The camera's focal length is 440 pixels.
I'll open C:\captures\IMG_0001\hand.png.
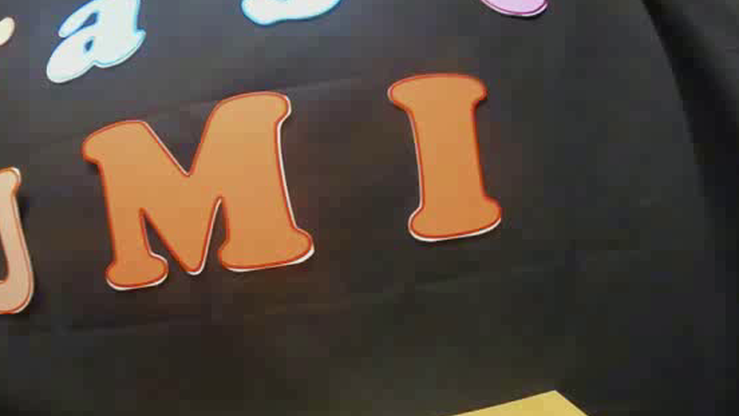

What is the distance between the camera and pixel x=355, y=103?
roughly 25.5 inches

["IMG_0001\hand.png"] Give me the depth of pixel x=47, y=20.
roughly 24.3 inches

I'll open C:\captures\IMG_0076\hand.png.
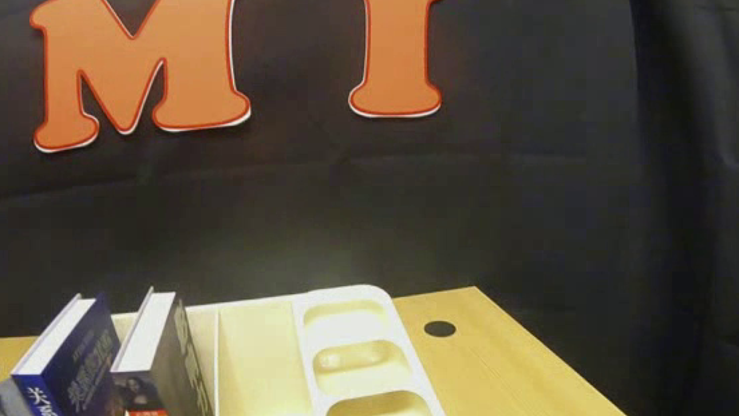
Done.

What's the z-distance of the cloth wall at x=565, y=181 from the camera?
roughly 32.1 inches

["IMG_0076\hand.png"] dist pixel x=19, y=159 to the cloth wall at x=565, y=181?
roughly 40.1 inches

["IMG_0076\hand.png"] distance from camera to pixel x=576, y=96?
roughly 29.9 inches

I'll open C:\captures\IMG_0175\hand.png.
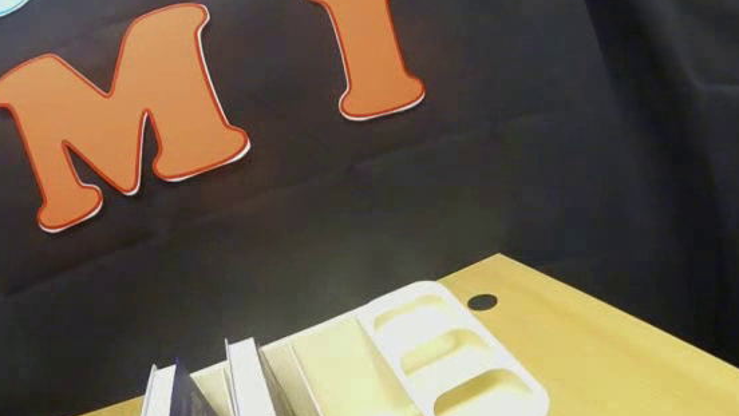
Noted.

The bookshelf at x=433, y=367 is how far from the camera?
roughly 15.6 inches

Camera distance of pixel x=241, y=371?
roughly 12.7 inches

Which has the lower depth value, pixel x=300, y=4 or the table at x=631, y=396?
the table at x=631, y=396

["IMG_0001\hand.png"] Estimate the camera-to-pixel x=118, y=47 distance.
roughly 24.6 inches

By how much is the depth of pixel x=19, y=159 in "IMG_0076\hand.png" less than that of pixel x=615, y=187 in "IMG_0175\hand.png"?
16.4 inches

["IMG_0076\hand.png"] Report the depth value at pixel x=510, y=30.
roughly 27.0 inches

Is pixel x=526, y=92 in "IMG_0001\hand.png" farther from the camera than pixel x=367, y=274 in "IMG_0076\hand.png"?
nope

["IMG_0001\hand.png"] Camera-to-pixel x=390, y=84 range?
roughly 25.7 inches

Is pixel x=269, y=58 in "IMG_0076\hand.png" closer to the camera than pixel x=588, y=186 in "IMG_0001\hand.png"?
yep

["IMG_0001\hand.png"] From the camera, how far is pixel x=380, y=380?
roughly 27.4 inches

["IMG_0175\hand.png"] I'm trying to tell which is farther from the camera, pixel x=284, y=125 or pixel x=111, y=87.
pixel x=284, y=125

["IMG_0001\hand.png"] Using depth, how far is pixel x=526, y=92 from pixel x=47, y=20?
roughly 37.4 inches

